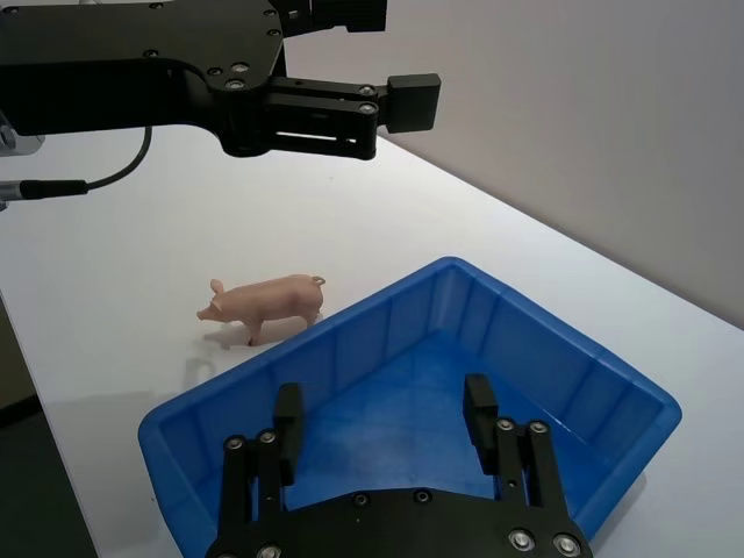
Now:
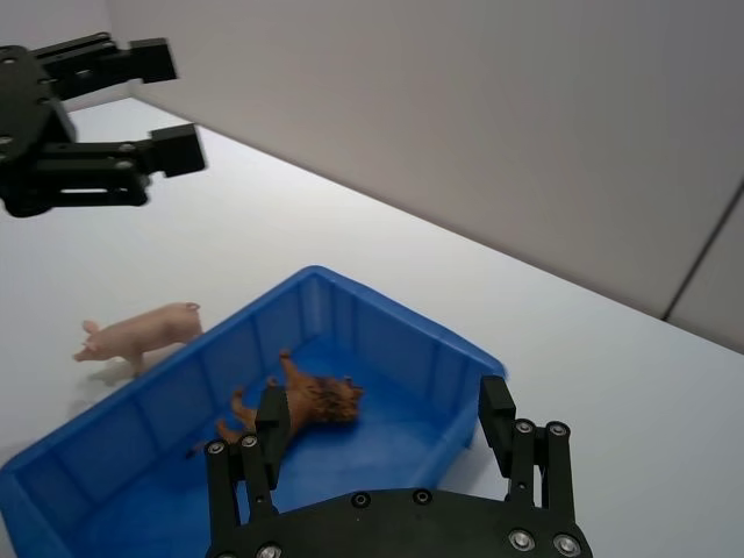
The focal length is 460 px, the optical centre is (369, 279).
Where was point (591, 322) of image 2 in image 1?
out of view
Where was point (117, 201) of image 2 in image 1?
[340, 152]
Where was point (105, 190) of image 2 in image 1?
[332, 137]
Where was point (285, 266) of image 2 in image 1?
[400, 254]
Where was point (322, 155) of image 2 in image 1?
[443, 145]
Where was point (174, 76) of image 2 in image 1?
[384, 28]
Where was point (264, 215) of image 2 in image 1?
[379, 199]
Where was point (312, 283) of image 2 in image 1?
[448, 275]
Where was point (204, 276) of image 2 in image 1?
[318, 251]
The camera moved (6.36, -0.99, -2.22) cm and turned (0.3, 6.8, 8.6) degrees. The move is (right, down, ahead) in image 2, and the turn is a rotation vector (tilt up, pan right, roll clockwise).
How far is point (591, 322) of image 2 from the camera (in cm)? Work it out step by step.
Same point in image 1: out of view, so can't triangulate
Estimated depth ≈ 43.8 cm
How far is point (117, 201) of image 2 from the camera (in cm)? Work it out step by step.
Same point in image 1: (340, 152)
Lens distortion: small
Corrected for the turn = (340, 152) rotated by (-0.3, -6.8, -8.6) degrees = (266, 162)
Disparity in x = 266 - 117 = 149 px
Pixels from centre = 266 - 369 = -103 px
Depth = (focal length × move right - pixels from centre × move ahead) / disparity = (460 × 6.36 - (-103) × (-2.22)) / 149 = (2925.6 - 228.66) / 149 = 2696.94 / 149 = 18.1 cm
